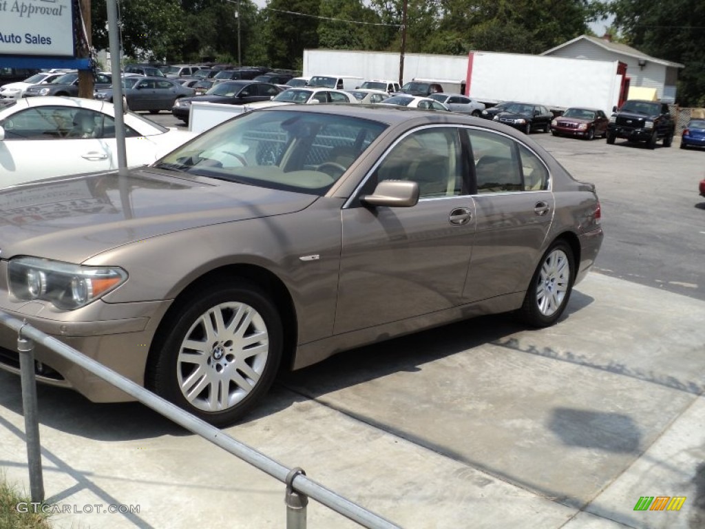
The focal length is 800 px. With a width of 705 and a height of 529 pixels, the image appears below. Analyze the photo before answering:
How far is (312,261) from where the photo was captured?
423 cm

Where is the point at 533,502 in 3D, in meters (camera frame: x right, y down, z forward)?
(0.82, 1.08, 3.62)

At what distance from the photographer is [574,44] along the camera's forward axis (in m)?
55.9

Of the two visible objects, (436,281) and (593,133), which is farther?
(593,133)

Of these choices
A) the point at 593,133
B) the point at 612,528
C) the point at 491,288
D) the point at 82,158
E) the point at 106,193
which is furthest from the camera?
the point at 593,133

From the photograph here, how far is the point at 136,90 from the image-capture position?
31.5 m

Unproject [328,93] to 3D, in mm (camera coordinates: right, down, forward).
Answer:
(-823, -5763, 26844)

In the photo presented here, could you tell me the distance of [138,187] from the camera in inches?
181

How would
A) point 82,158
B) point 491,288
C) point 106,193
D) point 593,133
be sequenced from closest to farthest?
point 106,193 → point 491,288 → point 82,158 → point 593,133

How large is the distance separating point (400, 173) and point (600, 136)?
34338 mm

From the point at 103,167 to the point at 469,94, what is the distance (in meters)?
37.8

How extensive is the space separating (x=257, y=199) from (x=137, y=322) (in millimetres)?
1076

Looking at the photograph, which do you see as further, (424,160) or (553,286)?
(553,286)

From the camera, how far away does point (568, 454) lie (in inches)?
164

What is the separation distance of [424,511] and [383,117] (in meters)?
2.57

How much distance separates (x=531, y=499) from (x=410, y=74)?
47.9 meters

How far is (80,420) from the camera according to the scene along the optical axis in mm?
3959

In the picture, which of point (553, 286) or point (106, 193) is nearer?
point (106, 193)

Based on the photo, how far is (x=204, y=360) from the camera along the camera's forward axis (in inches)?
153

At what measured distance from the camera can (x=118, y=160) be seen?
6355 millimetres

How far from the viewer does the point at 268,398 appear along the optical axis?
4500 millimetres

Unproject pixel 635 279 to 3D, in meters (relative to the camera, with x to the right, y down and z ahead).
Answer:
(3.06, 0.17, 8.62)

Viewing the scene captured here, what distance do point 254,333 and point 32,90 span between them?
2724 cm
